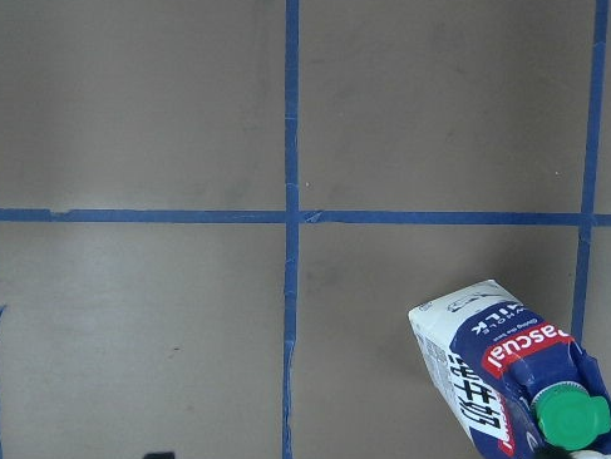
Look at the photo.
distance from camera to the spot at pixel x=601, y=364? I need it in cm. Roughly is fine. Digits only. 48
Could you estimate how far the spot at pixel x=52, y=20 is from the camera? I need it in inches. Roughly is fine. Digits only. 17
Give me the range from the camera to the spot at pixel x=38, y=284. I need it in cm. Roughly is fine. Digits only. 47
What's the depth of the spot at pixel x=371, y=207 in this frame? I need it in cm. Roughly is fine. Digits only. 46
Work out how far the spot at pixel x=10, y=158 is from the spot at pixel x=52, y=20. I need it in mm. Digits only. 110
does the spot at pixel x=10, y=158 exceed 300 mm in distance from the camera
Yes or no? Yes
